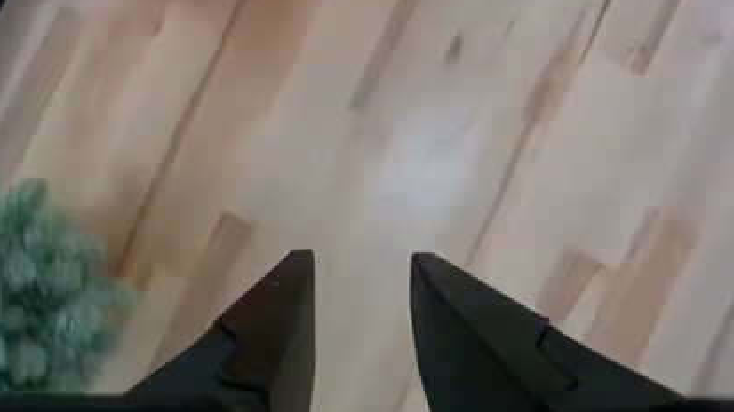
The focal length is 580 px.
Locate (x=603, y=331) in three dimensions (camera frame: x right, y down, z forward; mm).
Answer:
(164, 87, 424)

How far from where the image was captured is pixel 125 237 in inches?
14.43

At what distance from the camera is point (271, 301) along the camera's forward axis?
3.23 inches

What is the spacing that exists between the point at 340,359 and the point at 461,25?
0.788 ft

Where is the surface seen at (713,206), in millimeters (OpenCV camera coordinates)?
(243, 0, 429)

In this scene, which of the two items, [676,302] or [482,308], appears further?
[676,302]

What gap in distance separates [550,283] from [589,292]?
29 millimetres

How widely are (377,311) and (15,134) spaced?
266mm

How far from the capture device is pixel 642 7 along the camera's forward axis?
1.337 ft

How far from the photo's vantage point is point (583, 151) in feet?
1.346

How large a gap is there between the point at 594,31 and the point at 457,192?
146mm

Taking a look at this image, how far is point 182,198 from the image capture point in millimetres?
370

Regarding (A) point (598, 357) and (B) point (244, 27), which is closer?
(A) point (598, 357)

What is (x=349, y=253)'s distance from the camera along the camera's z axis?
0.391 m

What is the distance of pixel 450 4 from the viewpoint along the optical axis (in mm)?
386

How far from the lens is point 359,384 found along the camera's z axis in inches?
15.78

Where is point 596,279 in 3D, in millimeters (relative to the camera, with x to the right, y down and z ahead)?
(158, 51, 420)

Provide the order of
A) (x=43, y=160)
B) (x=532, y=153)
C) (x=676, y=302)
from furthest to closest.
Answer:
(x=676, y=302) > (x=532, y=153) > (x=43, y=160)

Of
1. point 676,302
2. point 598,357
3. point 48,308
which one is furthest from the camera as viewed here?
point 676,302

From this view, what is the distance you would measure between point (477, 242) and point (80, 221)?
265 millimetres

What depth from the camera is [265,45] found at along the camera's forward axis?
36.9cm
